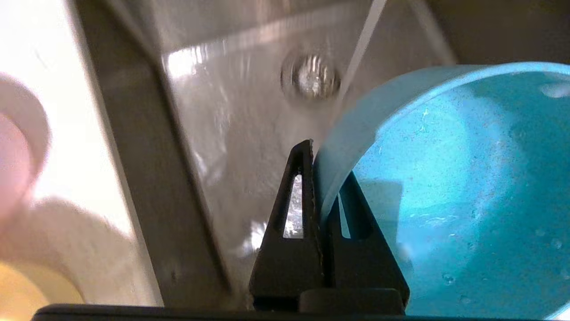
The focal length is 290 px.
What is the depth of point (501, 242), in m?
0.15
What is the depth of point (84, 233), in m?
0.20
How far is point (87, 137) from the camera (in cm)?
21.9
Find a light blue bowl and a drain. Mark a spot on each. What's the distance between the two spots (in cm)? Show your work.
Light blue bowl: pixel (452, 139), depth ≈ 14.7 cm
Drain: pixel (309, 76), depth ≈ 46.6 cm
Gap across the image ≈ 13.5 cm
Depth gap = 46.6 - 14.7 = 31.9 cm
Distance = √(gap across the image² + depth gap²) = √(13.5² + 31.9²) = 34.6 cm
